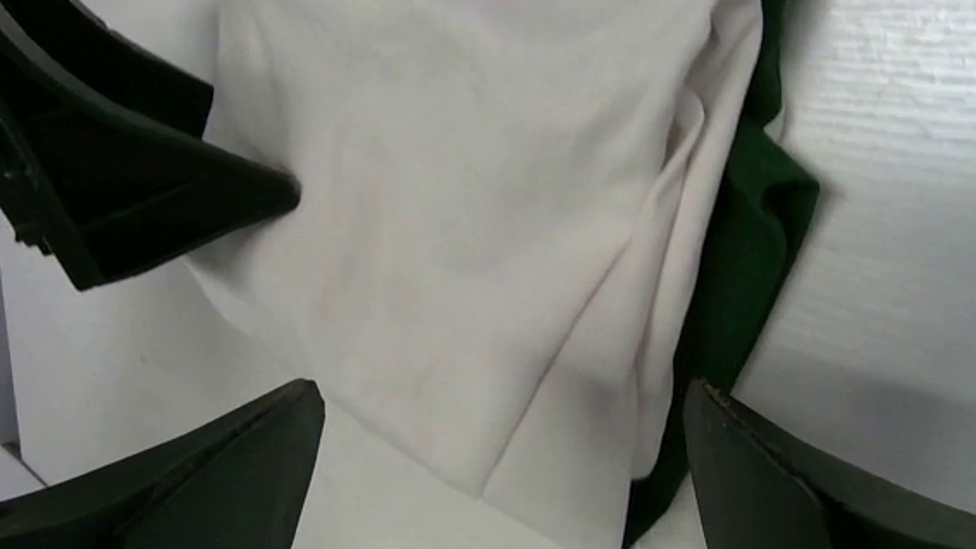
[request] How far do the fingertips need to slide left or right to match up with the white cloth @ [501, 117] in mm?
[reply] The side offset from the fingertips to the white cloth @ [501, 117] works out to 4 mm left.
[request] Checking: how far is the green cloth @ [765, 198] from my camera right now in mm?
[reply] The estimated depth of the green cloth @ [765, 198] from the camera is 205 mm.
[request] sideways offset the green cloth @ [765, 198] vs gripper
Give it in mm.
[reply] The arm's lateral step to align the jaws with the green cloth @ [765, 198] is 77 mm right.
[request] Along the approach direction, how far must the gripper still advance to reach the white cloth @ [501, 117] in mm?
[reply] Looking down the gripper's axis, the fingertips are behind the white cloth @ [501, 117] by 104 mm.
